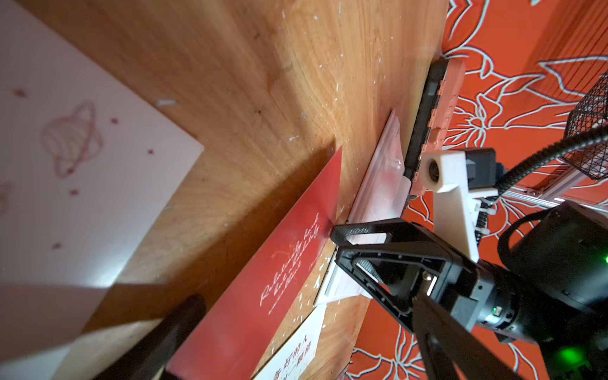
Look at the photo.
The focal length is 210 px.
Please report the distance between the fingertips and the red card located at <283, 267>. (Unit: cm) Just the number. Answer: 4.3
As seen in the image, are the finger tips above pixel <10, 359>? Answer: yes
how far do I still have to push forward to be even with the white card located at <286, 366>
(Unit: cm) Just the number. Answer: 4.4
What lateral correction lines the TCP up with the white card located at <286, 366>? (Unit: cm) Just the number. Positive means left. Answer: 2.0
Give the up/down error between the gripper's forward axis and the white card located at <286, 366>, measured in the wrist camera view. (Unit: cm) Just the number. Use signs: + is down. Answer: 14.6
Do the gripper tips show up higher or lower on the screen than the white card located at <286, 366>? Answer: higher
